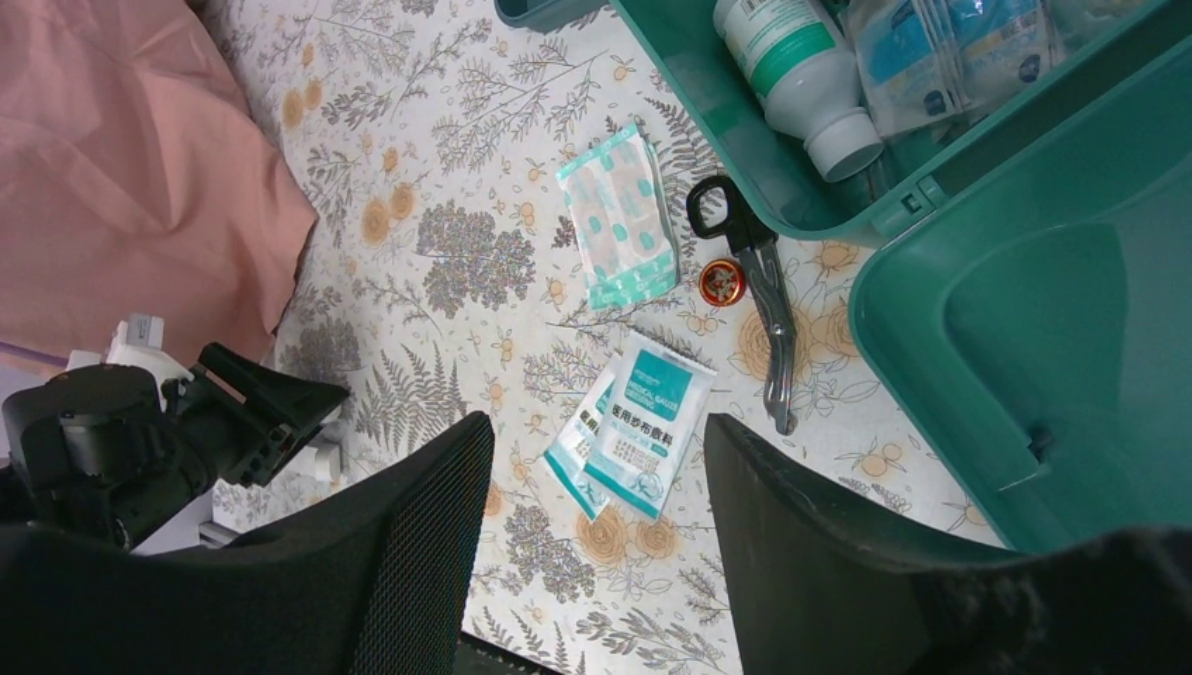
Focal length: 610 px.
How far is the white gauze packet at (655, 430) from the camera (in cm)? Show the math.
Physical span ≈ 5.4 cm
Edge pixels: (608, 411), (688, 443)
Span in the image = sqrt((688 - 608)^2 + (443 - 411)^2) = 86 px
Distance from the camera = focal length * physical span / span in the image = 610 * 5.4 / 86 = 38.3 cm
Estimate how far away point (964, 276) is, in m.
0.18
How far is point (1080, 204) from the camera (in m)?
0.16
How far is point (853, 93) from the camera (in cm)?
25.9
